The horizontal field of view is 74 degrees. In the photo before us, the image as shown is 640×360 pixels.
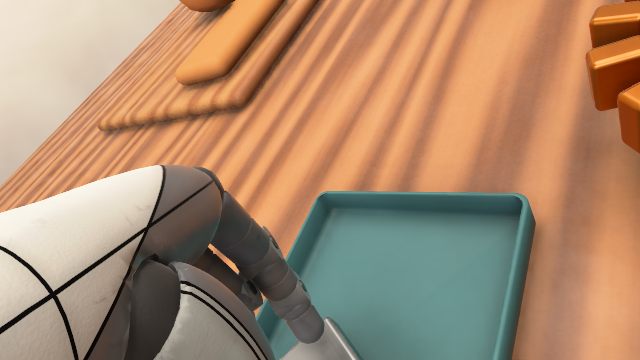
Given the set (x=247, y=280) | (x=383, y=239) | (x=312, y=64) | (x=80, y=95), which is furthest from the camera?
(x=80, y=95)

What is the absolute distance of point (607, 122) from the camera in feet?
0.800

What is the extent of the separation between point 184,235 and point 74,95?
1.282 meters

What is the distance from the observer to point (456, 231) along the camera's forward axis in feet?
0.804

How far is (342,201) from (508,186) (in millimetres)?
107

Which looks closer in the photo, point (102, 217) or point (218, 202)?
point (102, 217)

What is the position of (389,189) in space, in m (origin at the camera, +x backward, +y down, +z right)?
(-0.300, 0.007, 0.049)

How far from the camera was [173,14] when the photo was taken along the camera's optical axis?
1182 millimetres

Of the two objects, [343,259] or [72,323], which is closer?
[72,323]

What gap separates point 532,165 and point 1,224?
0.838 feet

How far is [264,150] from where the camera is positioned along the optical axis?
1.400ft

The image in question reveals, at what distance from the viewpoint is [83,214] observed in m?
0.078

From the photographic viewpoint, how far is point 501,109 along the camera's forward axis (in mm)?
294

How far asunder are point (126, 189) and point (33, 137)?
123.1 centimetres

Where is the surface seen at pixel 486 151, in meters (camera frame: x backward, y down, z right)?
(-0.276, -0.019, 0.109)

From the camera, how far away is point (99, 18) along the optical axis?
1230mm

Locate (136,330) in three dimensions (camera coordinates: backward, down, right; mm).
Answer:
(-75, 27, -33)

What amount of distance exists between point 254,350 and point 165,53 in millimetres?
841

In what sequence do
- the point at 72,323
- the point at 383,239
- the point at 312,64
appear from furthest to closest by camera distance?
the point at 312,64 > the point at 383,239 > the point at 72,323

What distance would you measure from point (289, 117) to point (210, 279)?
0.365m

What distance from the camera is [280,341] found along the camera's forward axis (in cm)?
25.9

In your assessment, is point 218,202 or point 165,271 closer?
point 165,271

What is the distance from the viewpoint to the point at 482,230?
0.776ft
